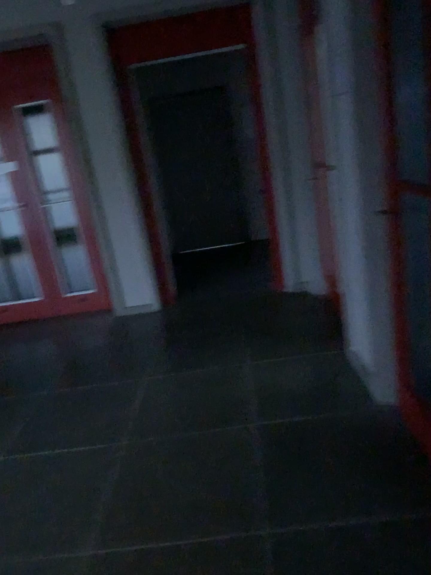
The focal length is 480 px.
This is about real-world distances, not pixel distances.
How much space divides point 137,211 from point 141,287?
692 millimetres

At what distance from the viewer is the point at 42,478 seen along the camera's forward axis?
2.26 m

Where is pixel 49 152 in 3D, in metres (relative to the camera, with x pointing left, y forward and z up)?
(1.49, 4.32, 1.16)

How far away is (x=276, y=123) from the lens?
3.99 m

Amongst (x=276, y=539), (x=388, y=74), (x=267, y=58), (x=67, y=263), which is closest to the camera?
(x=276, y=539)

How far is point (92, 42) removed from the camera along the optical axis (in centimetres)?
379

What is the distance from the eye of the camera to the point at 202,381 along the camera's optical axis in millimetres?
2945

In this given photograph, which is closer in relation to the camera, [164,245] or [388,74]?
[388,74]

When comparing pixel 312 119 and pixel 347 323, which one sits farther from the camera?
pixel 312 119

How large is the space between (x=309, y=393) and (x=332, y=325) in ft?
3.06

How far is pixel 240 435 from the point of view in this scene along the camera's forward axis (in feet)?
7.64

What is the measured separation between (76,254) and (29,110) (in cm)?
133

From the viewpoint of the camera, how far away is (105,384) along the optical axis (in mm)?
3131

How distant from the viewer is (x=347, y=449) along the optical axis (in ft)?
6.89

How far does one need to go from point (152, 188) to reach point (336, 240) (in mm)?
1978

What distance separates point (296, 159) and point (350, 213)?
1546 millimetres

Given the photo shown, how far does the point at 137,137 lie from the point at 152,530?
317 cm

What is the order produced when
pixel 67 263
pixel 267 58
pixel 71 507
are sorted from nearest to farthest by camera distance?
pixel 71 507 < pixel 267 58 < pixel 67 263

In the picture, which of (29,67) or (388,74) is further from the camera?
(29,67)

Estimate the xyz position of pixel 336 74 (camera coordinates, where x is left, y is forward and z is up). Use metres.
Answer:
(-0.60, 2.35, 1.02)

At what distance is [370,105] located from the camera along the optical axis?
1965mm

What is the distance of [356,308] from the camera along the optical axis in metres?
2.71

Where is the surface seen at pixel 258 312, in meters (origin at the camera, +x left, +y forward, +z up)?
(-0.36, 3.92, -0.25)
